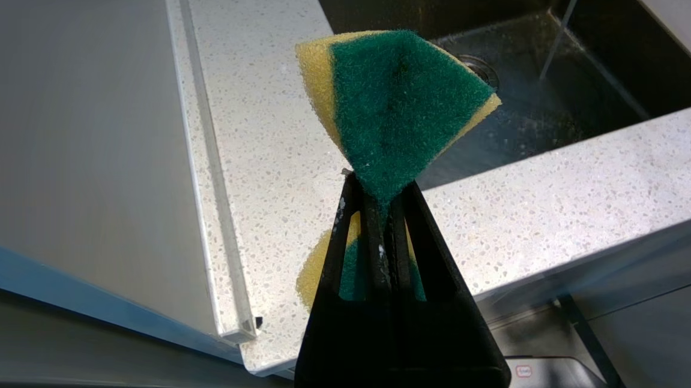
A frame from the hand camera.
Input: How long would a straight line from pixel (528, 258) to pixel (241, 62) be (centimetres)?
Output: approx. 35.1 centimetres
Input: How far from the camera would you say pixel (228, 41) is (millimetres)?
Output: approx. 449 millimetres
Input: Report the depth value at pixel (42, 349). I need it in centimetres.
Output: approx. 15.3 centimetres
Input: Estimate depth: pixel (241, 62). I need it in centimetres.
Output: approx. 43.3 centimetres
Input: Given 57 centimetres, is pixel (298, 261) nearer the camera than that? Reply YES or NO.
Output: YES
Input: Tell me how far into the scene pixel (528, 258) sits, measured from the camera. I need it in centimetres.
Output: approx. 31.3 centimetres
